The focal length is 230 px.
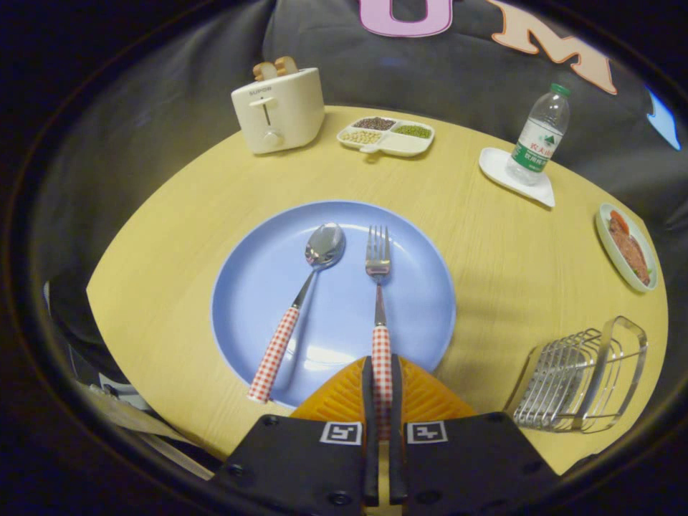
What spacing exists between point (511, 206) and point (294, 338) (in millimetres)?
322

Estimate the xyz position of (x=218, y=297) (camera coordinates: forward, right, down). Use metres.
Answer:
(0.190, -0.116, 0.039)

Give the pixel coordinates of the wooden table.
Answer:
(494, 236)

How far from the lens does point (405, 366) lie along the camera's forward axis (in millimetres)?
117

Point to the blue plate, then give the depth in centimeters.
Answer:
(416, 287), 19.7 centimeters

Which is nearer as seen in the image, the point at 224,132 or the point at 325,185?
the point at 325,185

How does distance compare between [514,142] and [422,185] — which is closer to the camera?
[422,185]

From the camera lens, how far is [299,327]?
7.56 inches

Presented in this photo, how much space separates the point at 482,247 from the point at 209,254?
0.323 metres

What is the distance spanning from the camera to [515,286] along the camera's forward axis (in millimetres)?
194

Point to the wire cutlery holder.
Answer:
(580, 376)

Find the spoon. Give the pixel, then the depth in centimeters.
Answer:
(297,301), 19.0 centimeters

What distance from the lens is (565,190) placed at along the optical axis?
0.274 m

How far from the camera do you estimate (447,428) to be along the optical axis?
5.3cm

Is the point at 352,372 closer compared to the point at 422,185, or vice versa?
the point at 352,372

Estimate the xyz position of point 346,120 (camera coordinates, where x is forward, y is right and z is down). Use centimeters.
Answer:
(44.2, -1.0, -35.4)

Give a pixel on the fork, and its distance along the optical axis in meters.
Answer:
(378, 301), 0.178 meters

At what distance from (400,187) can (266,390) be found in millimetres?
289

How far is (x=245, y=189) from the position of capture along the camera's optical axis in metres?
0.321

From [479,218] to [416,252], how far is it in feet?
0.369

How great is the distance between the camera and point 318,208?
0.239 metres

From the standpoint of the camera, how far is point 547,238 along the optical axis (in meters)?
0.221
